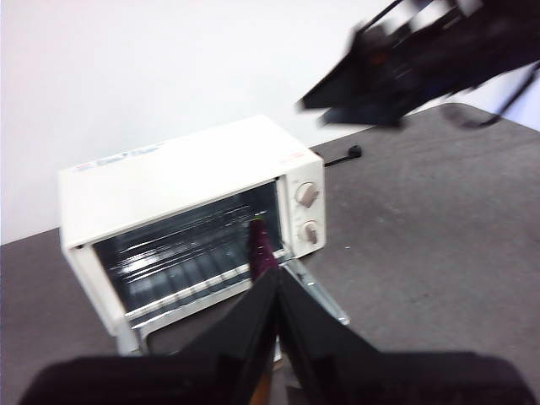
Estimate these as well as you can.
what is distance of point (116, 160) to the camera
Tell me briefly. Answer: Maybe 60.7 cm.
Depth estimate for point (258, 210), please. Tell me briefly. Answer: Roughly 70.9 cm.
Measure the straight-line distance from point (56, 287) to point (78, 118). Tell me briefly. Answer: Around 32.3 cm, point to point.
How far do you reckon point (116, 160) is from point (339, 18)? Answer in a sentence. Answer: My estimate is 59.9 cm.
